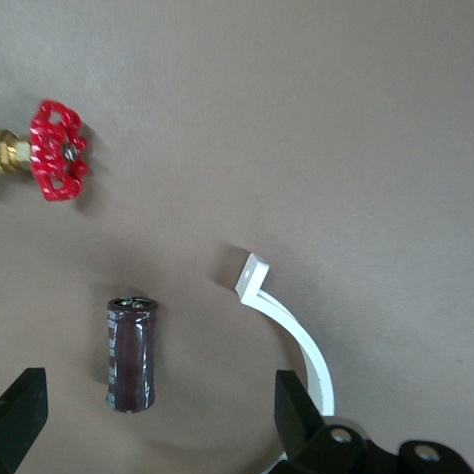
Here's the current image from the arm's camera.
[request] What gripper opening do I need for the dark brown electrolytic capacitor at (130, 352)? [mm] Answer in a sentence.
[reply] The physical width of the dark brown electrolytic capacitor at (130, 352) comes out to 25 mm.
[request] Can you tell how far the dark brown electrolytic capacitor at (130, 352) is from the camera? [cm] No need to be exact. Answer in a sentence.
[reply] From where the picture was taken, the dark brown electrolytic capacitor at (130, 352) is about 22 cm away.
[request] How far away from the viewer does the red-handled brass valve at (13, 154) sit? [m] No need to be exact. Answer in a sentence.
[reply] In this image, the depth of the red-handled brass valve at (13, 154) is roughly 0.20 m.
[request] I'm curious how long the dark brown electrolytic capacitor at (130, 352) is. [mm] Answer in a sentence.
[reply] The physical length of the dark brown electrolytic capacitor at (130, 352) comes to roughly 67 mm.
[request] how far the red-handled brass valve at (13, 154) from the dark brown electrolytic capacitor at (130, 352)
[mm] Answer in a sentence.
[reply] From the red-handled brass valve at (13, 154) to the dark brown electrolytic capacitor at (130, 352) it is 123 mm.
